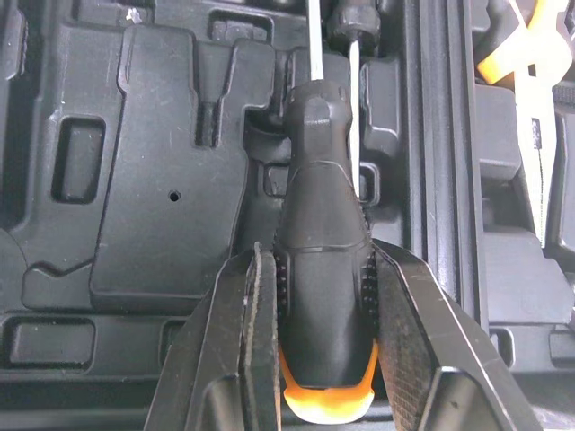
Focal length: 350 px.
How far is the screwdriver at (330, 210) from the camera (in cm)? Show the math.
True size ~ 1.9 cm
Endpoints: (282, 214), (362, 209)
Size in pixels = sqrt((362 - 282)**2 + (214 - 209)**2) = 80 px
Depth = focal length * true size / size in pixels = 350 * 1.9 / 80 = 8.3 cm
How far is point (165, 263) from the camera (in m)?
0.107
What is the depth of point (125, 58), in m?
0.114
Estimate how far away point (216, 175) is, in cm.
11.6
